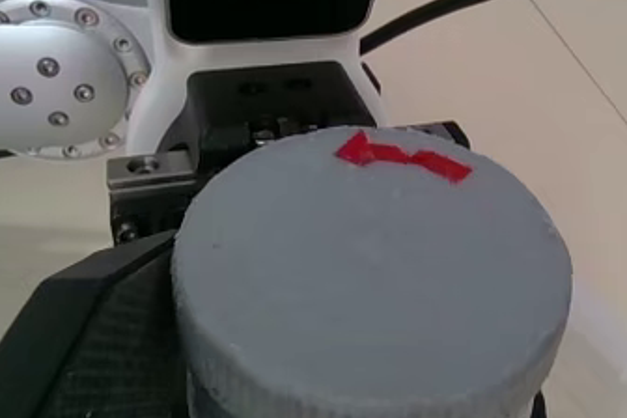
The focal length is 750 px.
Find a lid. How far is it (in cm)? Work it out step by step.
Location: (368, 288)
Edge pixels: (174, 291), (570, 291)
Size in the image = 570 - 174 = 396 px
Physical size: about 4.5 cm
Depth = focal length * physical size / size in the image = 750 * 4.5 / 396 = 8.5 cm
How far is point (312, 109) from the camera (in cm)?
15.6
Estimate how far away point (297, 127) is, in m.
0.150
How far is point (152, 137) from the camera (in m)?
0.172
